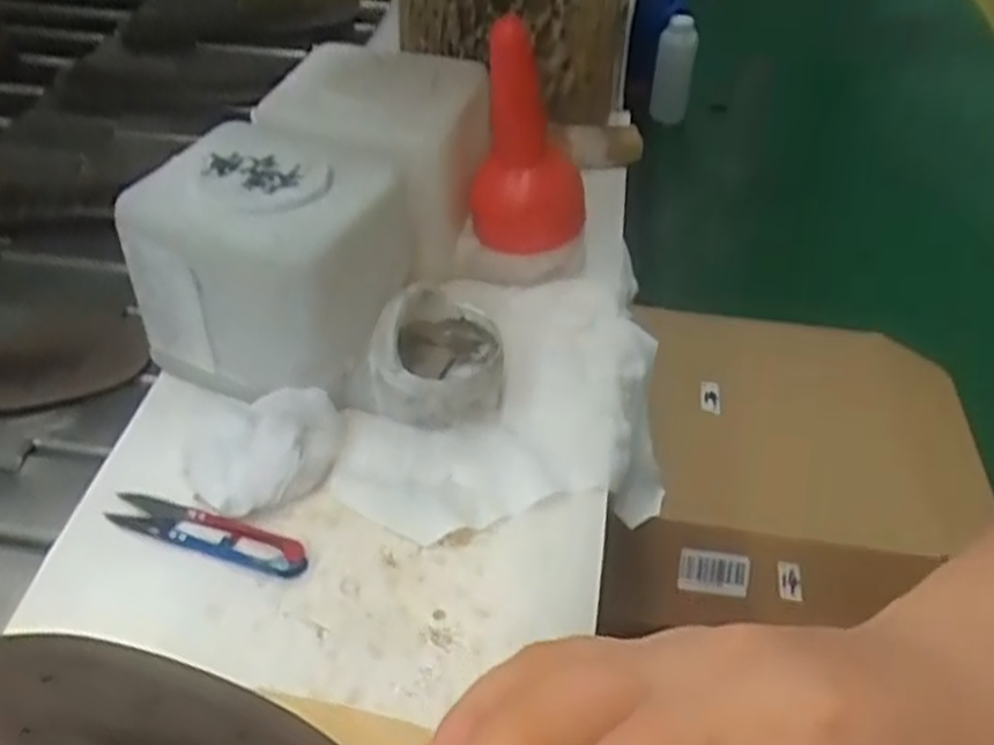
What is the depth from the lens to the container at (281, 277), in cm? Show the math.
Edges: (121, 247), (413, 247)
Physical span across the line of sight ≈ 15.8 cm
Apparent span = 413 − 121 = 292 px
Focal length ≈ 920 px
Depth = focal length × physical span / apparent span = 920 × 15.8 / 292 = 49.8 cm
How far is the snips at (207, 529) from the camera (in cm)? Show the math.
Edges: (105, 513), (301, 572)
Physical span across the line of sight ≈ 9.7 cm
Apparent span = √((301 − 105)² + (572 − 513)²) = 205 px
Depth = focal length × physical span / apparent span = 920 × 9.7 / 205 = 43.5 cm
